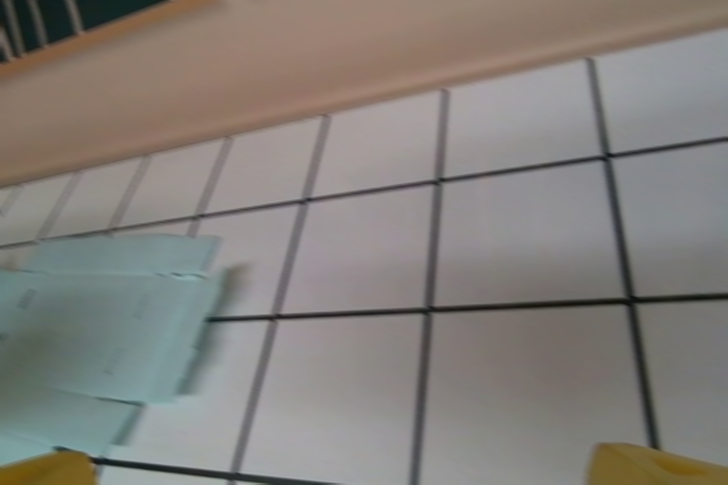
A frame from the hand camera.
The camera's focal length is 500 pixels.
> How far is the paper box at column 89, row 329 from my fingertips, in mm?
351
